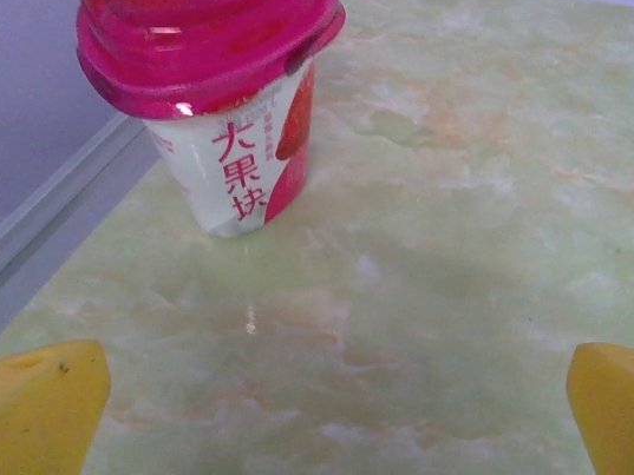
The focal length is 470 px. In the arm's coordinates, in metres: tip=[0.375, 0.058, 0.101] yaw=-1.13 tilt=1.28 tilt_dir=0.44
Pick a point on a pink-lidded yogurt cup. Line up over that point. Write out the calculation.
Pink-lidded yogurt cup: pixel (220, 74)
Where the gripper would land: (336, 455)
Error right in the picture ≈ -0.037 m
Error up in the picture ≈ 0.078 m
Picture right, in the arm's axes = (cos(yaw), sin(yaw)) = (cos(-1.13), sin(-1.13)) = (0.427, -0.904)
Picture up, in the arm's axes = (-sin(yaw), cos(yaw)) = (0.904, 0.427)
Move = error right × picture right + error up × picture up = -0.037 × (0.427, -0.904) + 0.078 × (0.904, 0.427) = (0.055, 0.067) m
Goal = tip + move = (0.375, 0.058) + (0.055, 0.067) = (0.430, 0.125) m
Length of the move = √(0.055² + 0.067²) = 0.087 m
Lined up before the move (within 0.02 m)? 0.087 ≥ 0.02, so no
